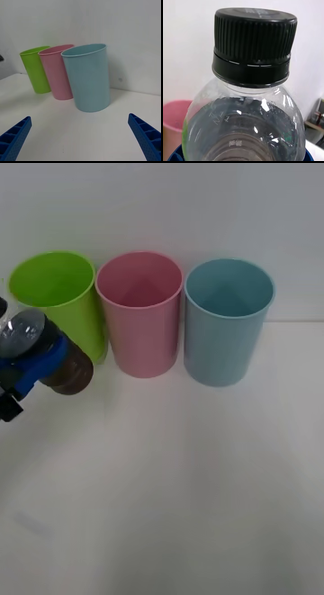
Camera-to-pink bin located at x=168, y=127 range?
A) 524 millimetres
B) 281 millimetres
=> B)
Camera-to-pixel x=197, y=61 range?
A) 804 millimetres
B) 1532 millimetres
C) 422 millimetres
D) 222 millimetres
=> C)
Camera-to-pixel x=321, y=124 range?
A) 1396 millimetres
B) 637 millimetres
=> A)
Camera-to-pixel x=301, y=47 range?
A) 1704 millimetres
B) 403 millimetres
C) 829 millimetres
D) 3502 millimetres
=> C)
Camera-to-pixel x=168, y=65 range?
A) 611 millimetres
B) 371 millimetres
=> B)
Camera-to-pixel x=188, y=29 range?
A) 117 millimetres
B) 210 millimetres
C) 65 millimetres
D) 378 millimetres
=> D)
